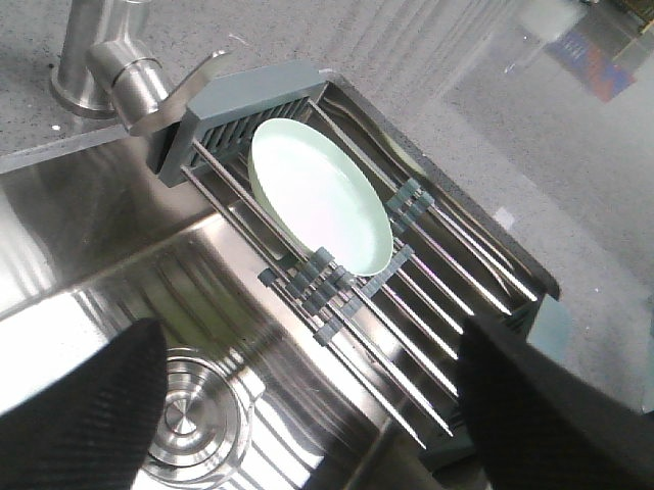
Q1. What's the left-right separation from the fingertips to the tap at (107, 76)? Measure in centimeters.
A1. Left 12.7 centimeters

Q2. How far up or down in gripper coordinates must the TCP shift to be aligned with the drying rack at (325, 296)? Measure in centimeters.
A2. Down 13.1 centimeters

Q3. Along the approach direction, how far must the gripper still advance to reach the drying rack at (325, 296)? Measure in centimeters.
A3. 25.6 centimeters

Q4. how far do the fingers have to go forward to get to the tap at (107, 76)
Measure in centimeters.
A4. 23.4 centimeters

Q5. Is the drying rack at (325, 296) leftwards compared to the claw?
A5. Nope

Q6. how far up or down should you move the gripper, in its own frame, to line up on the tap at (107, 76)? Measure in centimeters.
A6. Up 4.2 centimeters

